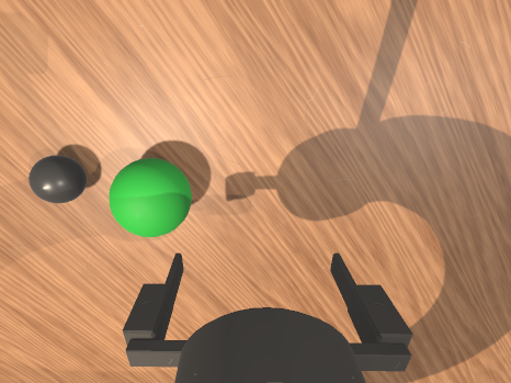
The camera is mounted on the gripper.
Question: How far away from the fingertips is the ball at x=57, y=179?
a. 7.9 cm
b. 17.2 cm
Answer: b

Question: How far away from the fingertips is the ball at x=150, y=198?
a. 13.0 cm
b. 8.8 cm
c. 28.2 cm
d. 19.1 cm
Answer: b

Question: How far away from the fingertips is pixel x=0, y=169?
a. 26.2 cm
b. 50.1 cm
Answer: a

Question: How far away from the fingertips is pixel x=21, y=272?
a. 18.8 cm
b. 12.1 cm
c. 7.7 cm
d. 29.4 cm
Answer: d

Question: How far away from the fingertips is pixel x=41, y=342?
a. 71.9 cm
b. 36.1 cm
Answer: b

